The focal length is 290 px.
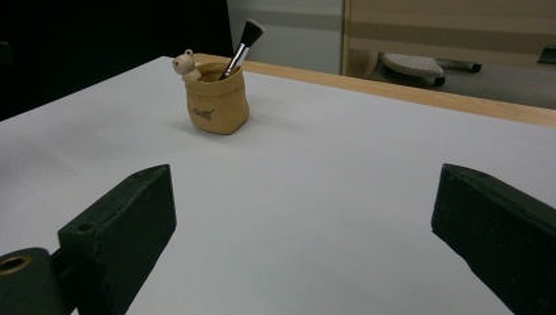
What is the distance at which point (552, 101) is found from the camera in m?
1.510

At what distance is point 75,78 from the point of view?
3.754 ft

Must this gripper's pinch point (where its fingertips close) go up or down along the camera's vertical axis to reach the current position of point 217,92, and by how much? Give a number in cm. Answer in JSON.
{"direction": "up", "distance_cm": 8.5}

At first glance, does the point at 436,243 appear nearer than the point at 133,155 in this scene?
Yes

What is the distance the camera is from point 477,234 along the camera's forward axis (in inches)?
2.96

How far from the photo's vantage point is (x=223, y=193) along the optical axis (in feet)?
0.984

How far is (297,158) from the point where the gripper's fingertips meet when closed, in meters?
0.224

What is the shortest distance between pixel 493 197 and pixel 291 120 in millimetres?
342

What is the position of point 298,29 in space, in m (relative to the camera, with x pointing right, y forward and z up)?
(0.112, 1.539, 0.689)

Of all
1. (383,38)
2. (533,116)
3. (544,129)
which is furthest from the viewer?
(383,38)

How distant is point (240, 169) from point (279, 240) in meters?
0.108

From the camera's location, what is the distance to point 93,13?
113.4 centimetres

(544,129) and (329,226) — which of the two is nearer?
(329,226)

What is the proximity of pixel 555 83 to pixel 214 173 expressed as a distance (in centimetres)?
219.3

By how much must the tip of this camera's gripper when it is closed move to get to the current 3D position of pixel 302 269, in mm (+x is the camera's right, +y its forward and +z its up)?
(11, 112, -82)

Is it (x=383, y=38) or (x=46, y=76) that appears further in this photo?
(x=383, y=38)

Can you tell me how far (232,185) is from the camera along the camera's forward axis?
308 millimetres

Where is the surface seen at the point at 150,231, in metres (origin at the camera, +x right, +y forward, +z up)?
(-0.033, 0.074, -0.020)

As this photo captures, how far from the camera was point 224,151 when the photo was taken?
0.359 m

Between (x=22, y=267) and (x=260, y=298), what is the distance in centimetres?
18.1

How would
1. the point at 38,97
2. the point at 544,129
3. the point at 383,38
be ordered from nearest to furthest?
the point at 544,129, the point at 38,97, the point at 383,38

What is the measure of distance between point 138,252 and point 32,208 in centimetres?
33.2

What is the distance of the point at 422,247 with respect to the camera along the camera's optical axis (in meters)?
0.230

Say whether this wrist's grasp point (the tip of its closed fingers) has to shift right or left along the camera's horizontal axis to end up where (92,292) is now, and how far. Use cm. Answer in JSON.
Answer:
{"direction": "left", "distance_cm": 4.7}

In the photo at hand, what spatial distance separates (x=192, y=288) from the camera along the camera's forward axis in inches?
8.63

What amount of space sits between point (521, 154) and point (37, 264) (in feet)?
1.317

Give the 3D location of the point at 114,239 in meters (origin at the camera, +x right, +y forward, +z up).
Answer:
(-0.035, 0.061, -0.018)
